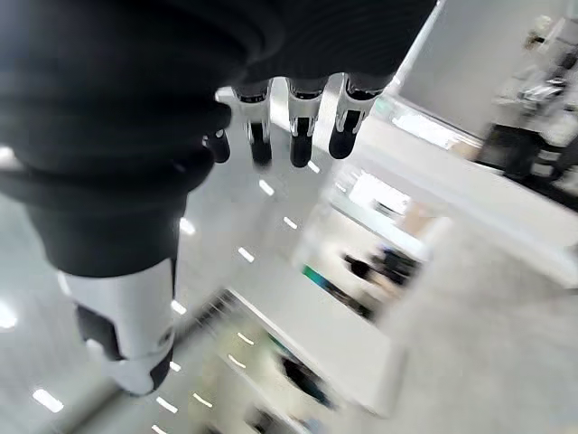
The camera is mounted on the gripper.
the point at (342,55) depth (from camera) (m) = 0.083
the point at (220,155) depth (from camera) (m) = 0.180
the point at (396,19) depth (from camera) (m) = 0.075
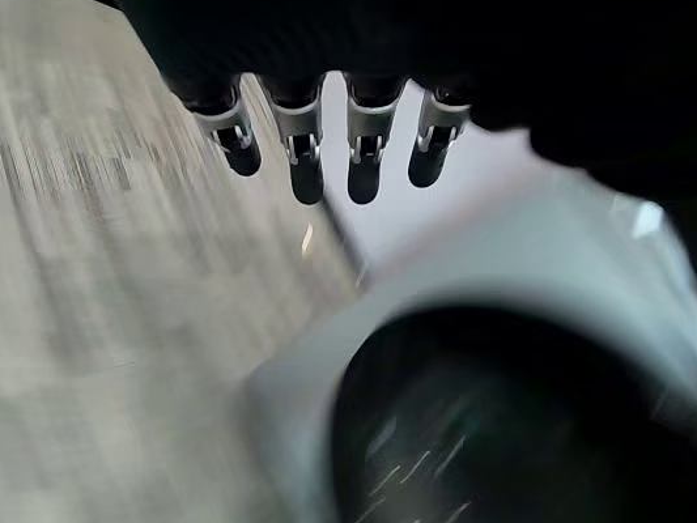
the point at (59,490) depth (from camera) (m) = 0.499
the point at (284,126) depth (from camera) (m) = 0.144
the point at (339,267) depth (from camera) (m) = 1.091
